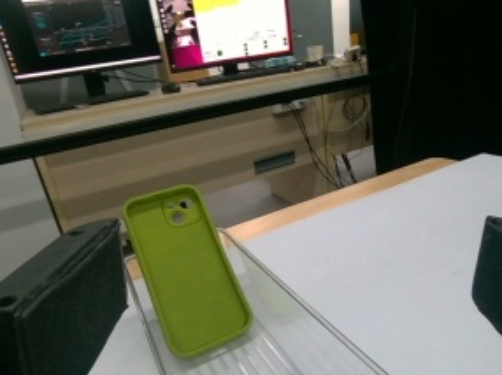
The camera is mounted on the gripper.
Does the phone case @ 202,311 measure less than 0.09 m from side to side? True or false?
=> true
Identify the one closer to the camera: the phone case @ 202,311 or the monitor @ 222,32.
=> phone case
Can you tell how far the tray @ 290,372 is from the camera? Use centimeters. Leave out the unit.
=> 29.2
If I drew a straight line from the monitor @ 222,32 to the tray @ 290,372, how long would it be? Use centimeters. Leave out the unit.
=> 179.3
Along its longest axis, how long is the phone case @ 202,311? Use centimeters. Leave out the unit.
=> 15.4
